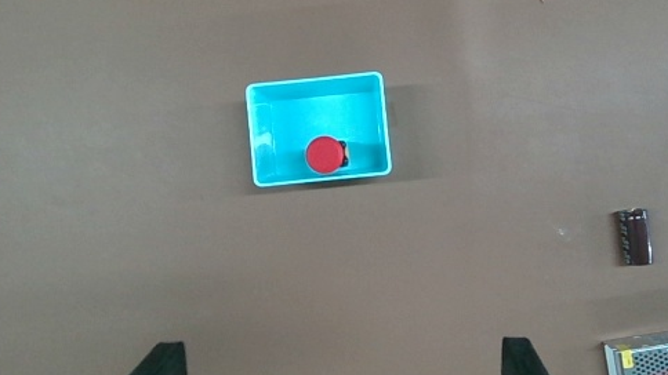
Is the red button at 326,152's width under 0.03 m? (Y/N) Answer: N
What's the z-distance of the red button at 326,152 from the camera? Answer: 0.544 m
